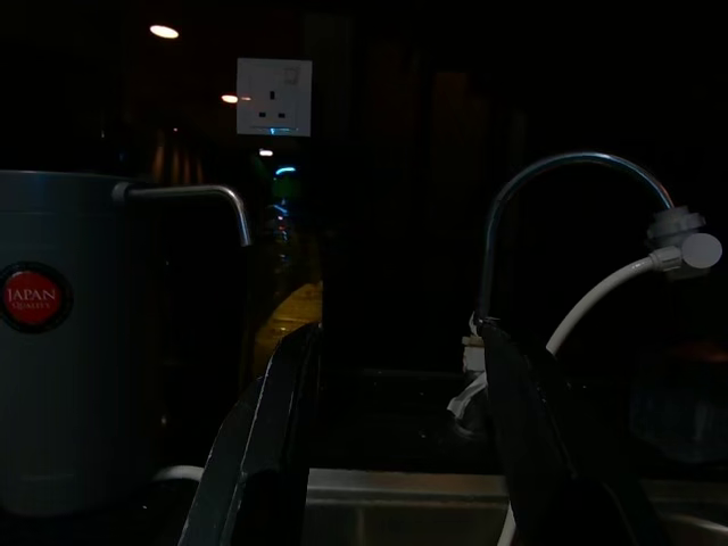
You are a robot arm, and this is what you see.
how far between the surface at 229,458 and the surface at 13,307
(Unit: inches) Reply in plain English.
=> Approximately 11.6 inches.
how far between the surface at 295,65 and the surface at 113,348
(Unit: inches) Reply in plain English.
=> Approximately 13.1 inches.
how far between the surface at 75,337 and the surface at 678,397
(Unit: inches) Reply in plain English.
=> Approximately 20.8 inches.
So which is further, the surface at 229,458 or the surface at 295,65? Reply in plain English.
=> I think the surface at 295,65.
